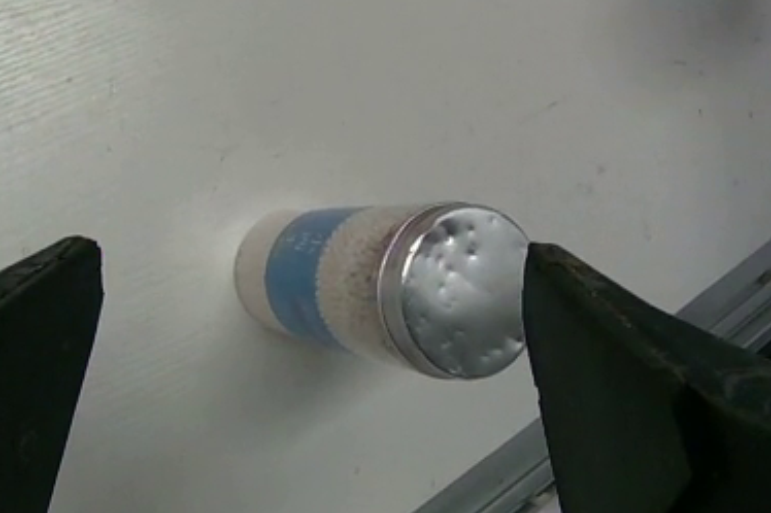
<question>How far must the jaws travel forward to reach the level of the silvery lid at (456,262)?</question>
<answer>59 millimetres</answer>
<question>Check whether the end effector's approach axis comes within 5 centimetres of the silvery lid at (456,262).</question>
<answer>no</answer>
